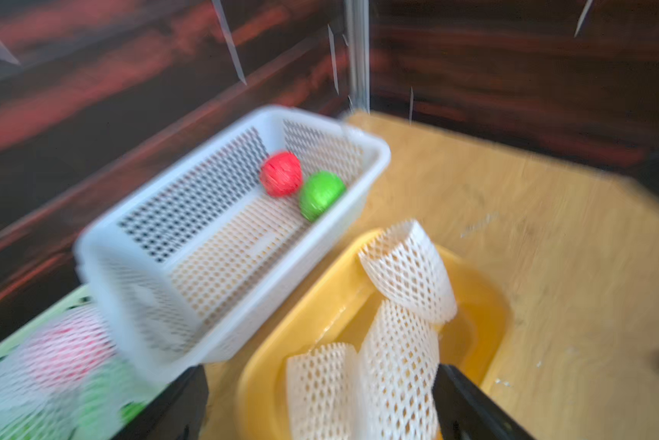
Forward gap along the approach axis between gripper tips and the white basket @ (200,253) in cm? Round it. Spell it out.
Twenty-eight centimetres.

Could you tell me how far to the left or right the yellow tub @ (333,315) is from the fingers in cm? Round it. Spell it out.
Two centimetres right.

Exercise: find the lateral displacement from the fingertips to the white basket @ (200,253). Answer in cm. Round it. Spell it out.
Eighteen centimetres left.

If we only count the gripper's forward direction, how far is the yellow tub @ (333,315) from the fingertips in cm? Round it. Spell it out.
Seventeen centimetres.

